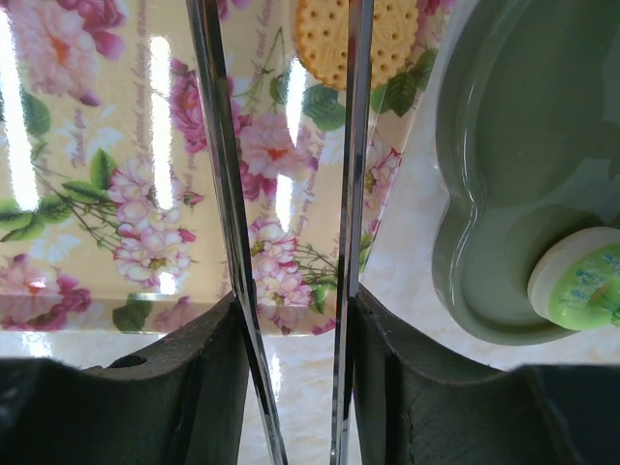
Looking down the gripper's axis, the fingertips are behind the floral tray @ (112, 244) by 3.5 cm.
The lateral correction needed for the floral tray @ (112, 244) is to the left.
